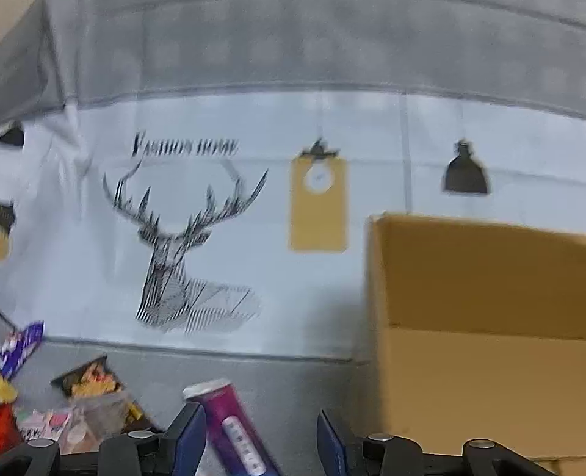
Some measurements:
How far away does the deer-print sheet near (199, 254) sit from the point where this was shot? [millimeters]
I'd estimate 480 mm.

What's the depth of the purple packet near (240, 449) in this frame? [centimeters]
Maybe 30.3 cm.

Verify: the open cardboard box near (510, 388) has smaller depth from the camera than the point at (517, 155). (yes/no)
Yes

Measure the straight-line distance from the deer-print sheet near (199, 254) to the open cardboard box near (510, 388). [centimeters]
Close to 33.1 cm.

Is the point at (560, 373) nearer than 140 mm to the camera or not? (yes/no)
No

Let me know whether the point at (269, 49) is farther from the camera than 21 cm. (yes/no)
Yes

